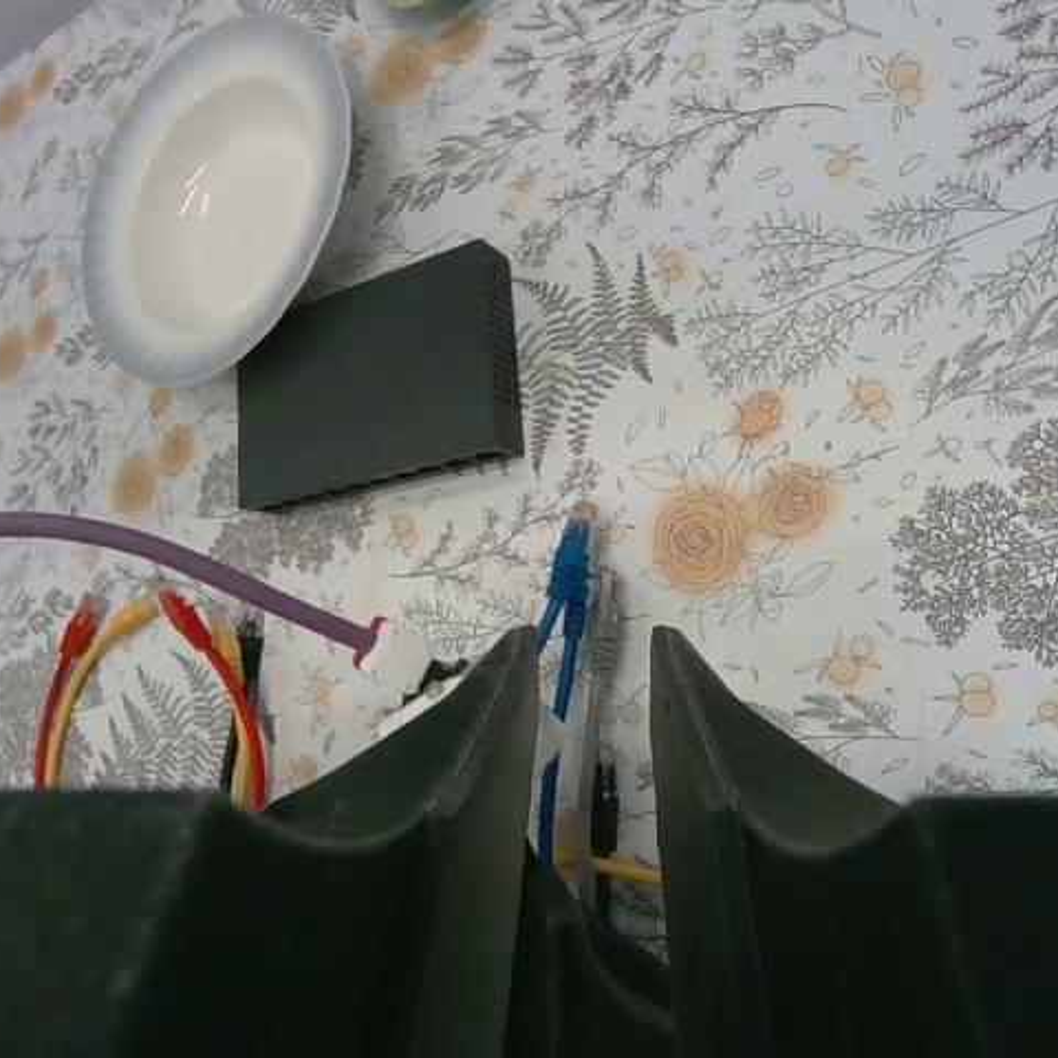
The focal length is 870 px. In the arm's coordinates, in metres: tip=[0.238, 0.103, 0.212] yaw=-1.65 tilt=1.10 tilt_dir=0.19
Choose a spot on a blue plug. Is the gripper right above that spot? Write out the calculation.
Blue plug: at (578, 536)
Where the gripper would land: (840, 665)
Gap right in the image ≈ -0.103 m
Gap up in the image ≈ 0.054 m
Image right, in the arm's axes = (cos(yaw), sin(yaw)) = (cos(-1.65), sin(-1.65)) = (-0.079, -0.997)
Image up, in the arm's axes = (-sin(yaw), cos(yaw)) = (0.997, -0.079)
Move = gap right × image right + gap up × image up = -0.103 × (-0.079, -0.997) + 0.054 × (0.997, -0.079) = (0.062, 0.098) m
New position = tip + move = (0.238, 0.103) + (0.062, 0.098) = (0.300, 0.201) m
Length of the move = √(0.062² + 0.098²) = 0.116 m
Lined up (within 0.02 m)? 0.116 ≥ 0.02, so no
